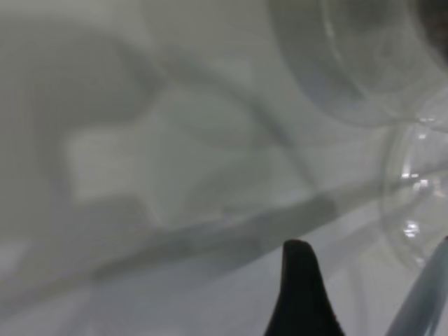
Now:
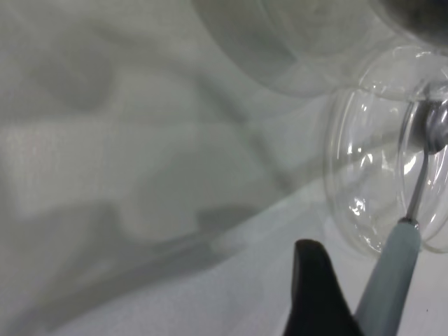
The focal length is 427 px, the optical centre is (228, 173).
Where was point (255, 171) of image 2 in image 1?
[318, 190]
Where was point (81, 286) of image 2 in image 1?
[176, 275]
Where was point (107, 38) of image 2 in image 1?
[209, 80]
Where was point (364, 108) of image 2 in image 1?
[421, 140]
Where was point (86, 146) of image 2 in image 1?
[188, 163]
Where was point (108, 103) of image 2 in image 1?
[206, 130]
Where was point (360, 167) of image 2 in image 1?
[415, 191]
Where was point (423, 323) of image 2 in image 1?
out of view
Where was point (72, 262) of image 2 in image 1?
[171, 255]
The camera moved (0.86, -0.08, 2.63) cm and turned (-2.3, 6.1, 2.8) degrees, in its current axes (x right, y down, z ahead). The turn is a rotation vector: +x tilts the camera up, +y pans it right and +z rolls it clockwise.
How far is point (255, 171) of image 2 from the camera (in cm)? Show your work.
In image 1: (318, 190)
Lens distortion: small
Corrected for the turn = (318, 190) rotated by (2.3, -6.1, -2.8) degrees = (272, 169)
Shift in x = 272 - 255 = 17 px
Pixels from centre = 272 - 228 = 44 px
Depth = (focal length * move right - pixels from centre * move ahead) / shift = (427 * 0.86 - 44 * 2.63) / 17 = (367.22 - 115.72) / 17 = 251.5 / 17 = 14.8 cm
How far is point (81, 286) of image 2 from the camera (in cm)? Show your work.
In image 1: (176, 275)
Lens distortion: small
Corrected for the turn = (176, 275) rotated by (2.3, -6.1, -2.8) degrees = (134, 262)
Shift in x = 134 - 81 = 53 px
Pixels from centre = 134 - 228 = -94 px
Depth = (focal length * move right - pixels from centre * move ahead) / shift = (427 * 0.86 - (-94) * 2.63) / 53 = (367.22 - (-247.22)) / 53 = 614.44 / 53 = 11.6 cm
